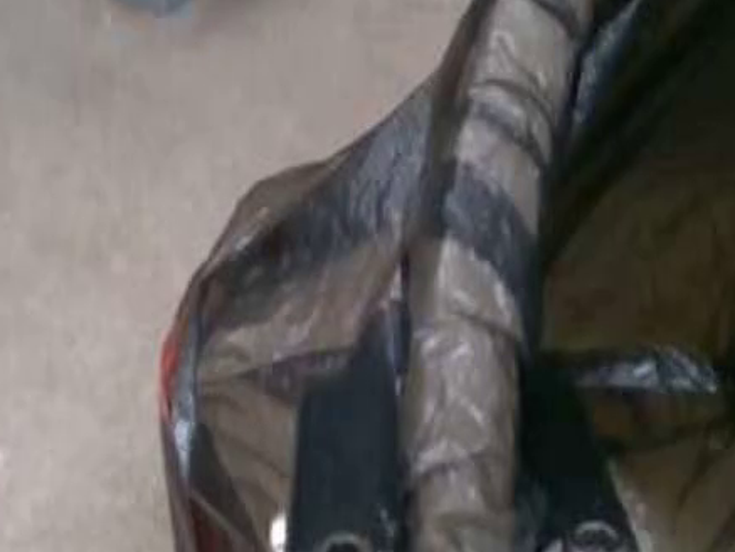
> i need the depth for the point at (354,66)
Roughly 0.700 m.
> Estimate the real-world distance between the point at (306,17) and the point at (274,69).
Roughly 0.064 m.
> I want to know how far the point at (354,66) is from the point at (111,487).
Roughly 0.349 m.
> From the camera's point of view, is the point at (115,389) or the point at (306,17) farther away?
The point at (306,17).
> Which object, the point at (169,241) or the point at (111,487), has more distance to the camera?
The point at (169,241).
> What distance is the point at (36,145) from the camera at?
Roughly 0.616 m.
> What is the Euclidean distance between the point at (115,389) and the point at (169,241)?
Roughly 0.101 m.
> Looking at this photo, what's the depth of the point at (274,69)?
Roughly 0.691 m.
